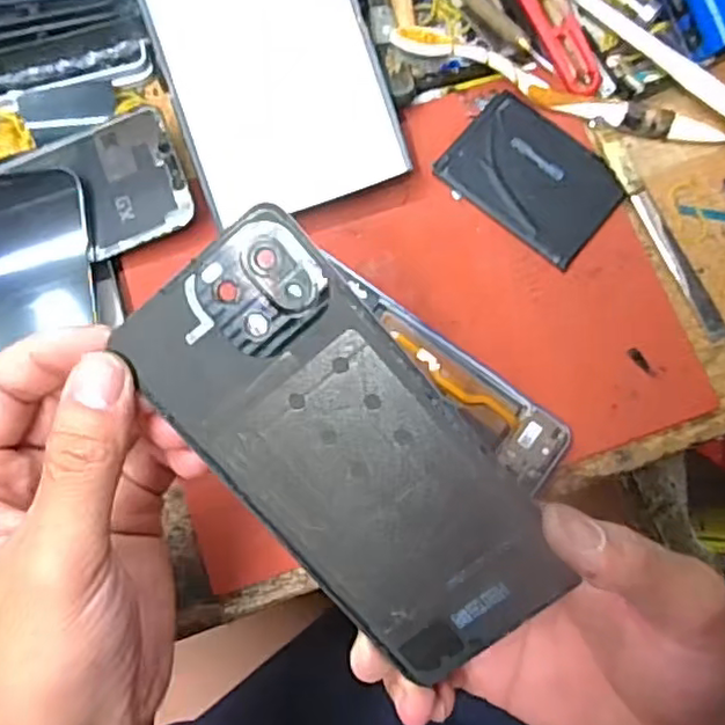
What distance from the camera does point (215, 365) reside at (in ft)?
0.74

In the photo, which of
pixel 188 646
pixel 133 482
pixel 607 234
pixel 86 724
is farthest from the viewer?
pixel 188 646

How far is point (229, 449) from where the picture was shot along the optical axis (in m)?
0.23

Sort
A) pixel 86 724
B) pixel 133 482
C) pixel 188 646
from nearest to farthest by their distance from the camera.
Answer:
pixel 86 724
pixel 133 482
pixel 188 646

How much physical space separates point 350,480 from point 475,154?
21.5cm

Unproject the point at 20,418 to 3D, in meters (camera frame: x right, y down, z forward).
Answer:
(-0.111, 0.018, 0.236)

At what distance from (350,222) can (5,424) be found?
197 mm

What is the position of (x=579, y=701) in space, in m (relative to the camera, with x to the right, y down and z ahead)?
(0.082, 0.128, 0.275)

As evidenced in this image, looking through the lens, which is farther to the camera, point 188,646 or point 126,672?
point 188,646

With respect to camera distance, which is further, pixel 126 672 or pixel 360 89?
pixel 360 89

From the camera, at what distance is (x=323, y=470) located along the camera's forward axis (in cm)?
23.2

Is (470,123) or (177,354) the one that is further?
(470,123)

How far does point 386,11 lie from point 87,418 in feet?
0.92

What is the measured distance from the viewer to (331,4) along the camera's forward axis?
0.37m

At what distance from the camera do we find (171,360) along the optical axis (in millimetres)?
223

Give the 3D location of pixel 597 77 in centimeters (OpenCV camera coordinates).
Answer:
(12.4, -15.1, 38.5)

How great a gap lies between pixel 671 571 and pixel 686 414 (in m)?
0.14

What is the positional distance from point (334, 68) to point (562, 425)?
214 mm

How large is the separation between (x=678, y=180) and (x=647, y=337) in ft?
0.29

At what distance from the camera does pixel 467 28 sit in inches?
15.72

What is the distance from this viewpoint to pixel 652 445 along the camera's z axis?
35.2cm

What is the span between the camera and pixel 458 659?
0.798 feet

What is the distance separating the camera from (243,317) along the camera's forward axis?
0.730ft
